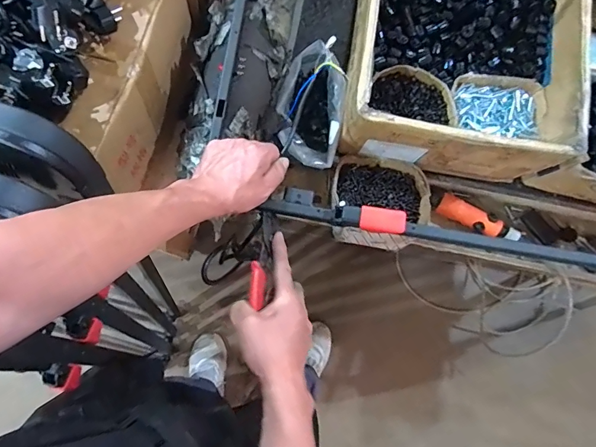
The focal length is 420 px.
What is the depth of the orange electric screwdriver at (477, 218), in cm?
79.3
